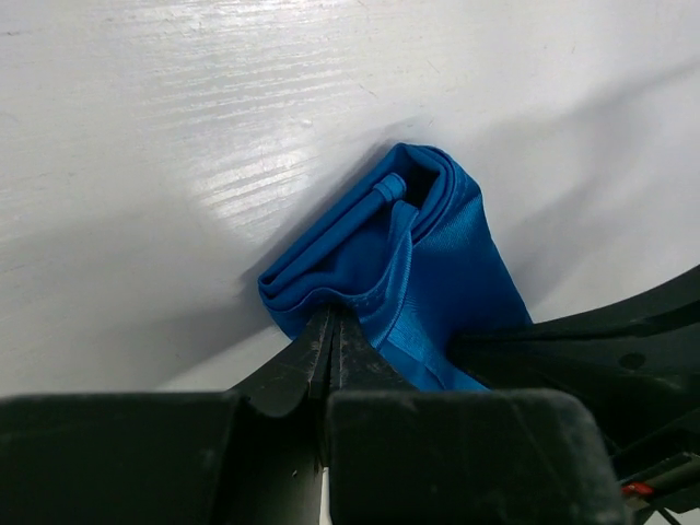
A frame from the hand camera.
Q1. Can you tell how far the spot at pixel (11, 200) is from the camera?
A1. 9.7 centimetres

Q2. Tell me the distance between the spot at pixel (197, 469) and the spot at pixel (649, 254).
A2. 38.8 centimetres

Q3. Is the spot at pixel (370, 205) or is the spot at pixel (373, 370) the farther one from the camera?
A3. The spot at pixel (370, 205)

